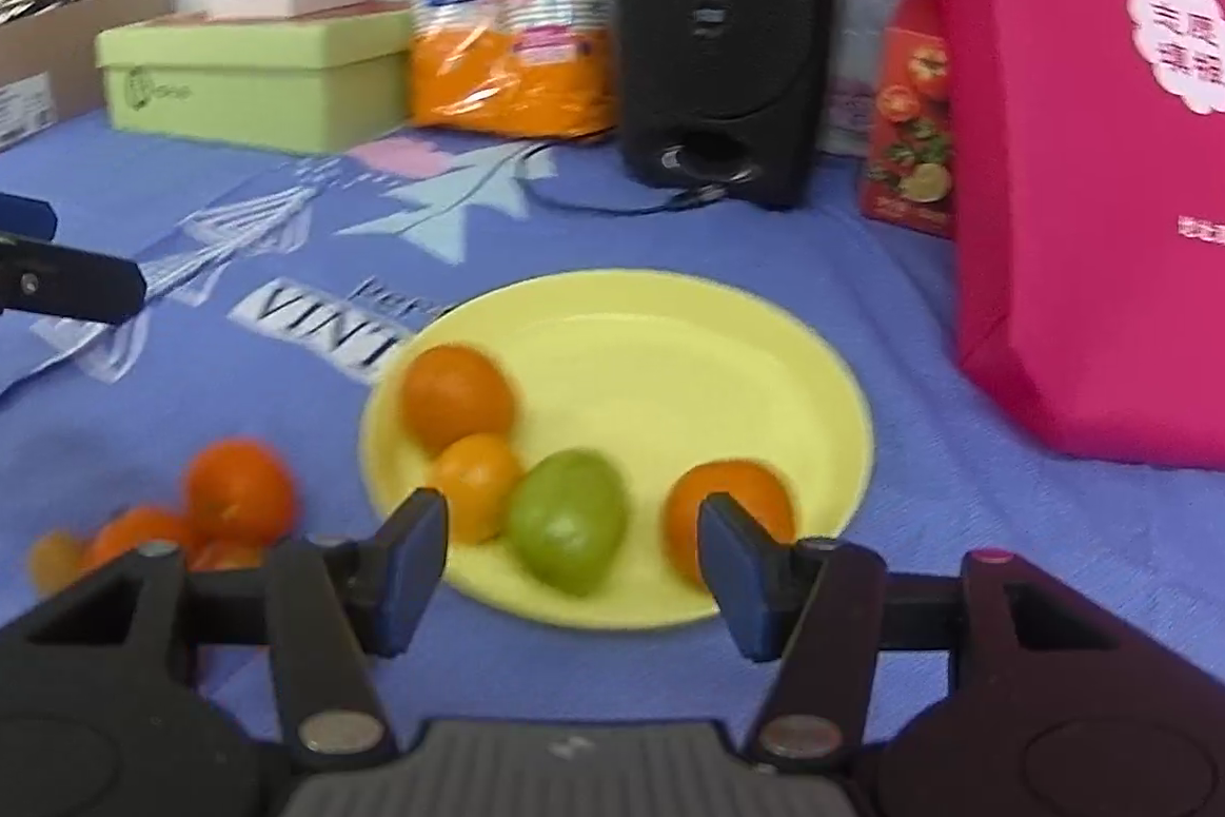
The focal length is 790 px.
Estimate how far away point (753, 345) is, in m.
0.332
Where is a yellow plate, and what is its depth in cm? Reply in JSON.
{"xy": [668, 374], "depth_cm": 32.7}
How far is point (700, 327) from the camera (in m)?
0.346
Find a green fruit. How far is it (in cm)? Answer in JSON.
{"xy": [569, 512], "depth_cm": 22.7}
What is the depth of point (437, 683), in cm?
20.7
